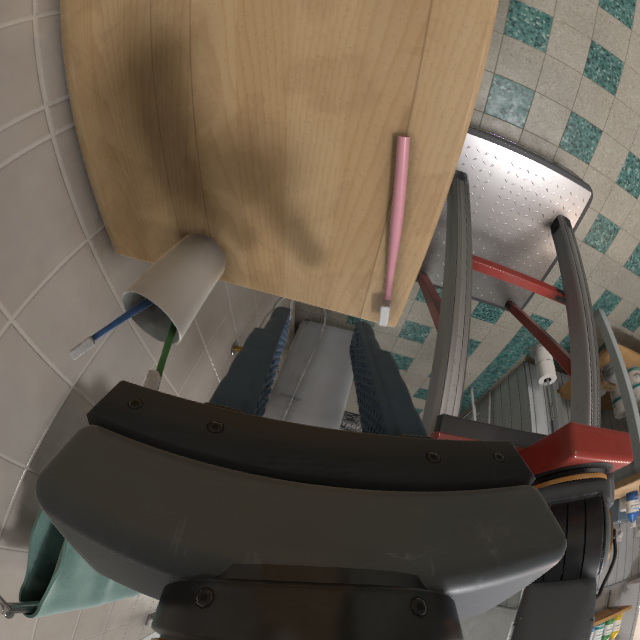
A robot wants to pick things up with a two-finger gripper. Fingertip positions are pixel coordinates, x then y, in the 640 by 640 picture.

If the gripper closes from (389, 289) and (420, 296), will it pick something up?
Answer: No

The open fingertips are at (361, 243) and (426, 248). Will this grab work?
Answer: Yes

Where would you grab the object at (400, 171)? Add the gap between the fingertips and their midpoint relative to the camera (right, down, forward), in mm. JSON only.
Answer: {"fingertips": [[376, 238], [412, 243]], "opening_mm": 30, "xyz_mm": [60, -64, 226]}

